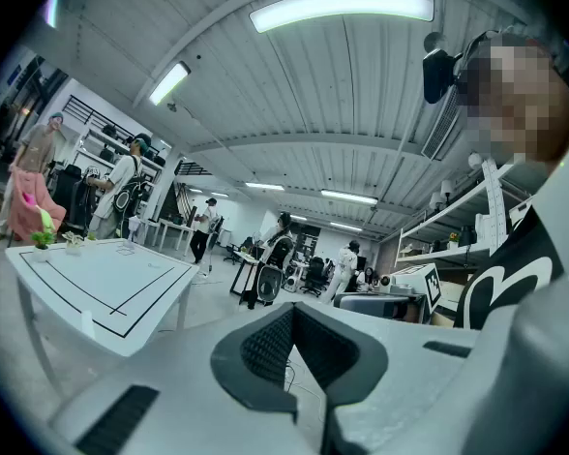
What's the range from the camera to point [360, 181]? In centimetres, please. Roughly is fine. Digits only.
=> 292
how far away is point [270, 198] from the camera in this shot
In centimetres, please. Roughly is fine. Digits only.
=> 516
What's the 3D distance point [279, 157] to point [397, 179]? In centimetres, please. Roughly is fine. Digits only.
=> 249
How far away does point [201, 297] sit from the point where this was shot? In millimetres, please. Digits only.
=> 2016
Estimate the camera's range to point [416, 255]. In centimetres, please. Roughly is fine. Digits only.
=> 171
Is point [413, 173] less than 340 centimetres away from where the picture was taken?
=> yes
